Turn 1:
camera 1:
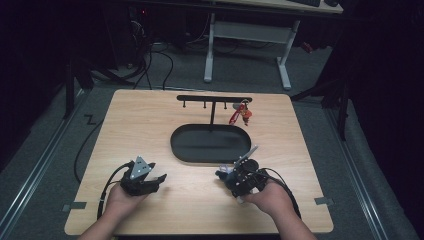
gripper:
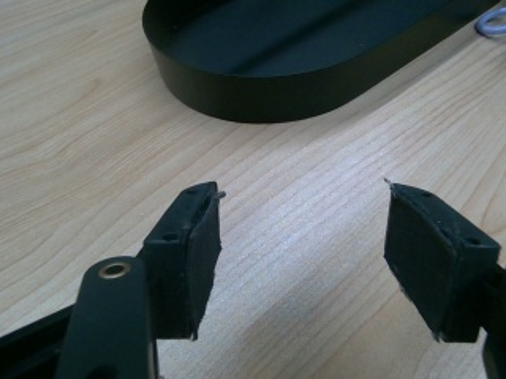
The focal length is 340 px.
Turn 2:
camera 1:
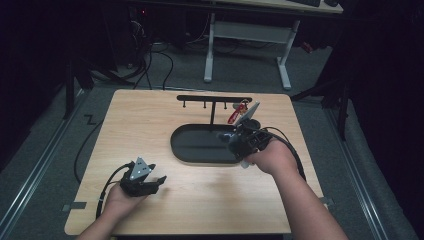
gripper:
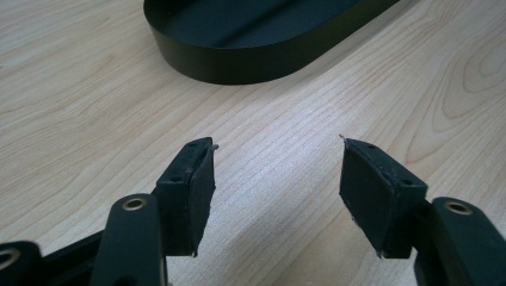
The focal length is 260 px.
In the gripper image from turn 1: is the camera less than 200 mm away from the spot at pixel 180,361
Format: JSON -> {"answer": true}
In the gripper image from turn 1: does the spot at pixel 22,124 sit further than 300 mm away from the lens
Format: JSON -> {"answer": false}
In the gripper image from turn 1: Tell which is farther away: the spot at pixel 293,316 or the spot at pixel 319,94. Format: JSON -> {"answer": "spot at pixel 319,94"}
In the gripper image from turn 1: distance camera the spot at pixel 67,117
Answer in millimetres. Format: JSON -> {"answer_mm": 209}
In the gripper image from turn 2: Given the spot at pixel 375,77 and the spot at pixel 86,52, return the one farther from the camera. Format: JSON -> {"answer": "spot at pixel 86,52"}
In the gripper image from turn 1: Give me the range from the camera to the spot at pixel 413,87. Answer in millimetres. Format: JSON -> {"answer_mm": 195}
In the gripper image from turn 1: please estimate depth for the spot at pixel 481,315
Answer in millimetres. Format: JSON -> {"answer_mm": 69}
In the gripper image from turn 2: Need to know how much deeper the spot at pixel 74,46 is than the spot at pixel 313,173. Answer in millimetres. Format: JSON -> {"answer_mm": 85}
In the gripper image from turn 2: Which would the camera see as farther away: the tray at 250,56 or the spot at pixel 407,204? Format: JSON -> {"answer": "tray at 250,56"}
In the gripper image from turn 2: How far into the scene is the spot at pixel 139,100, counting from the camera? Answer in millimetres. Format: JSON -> {"answer_mm": 185}
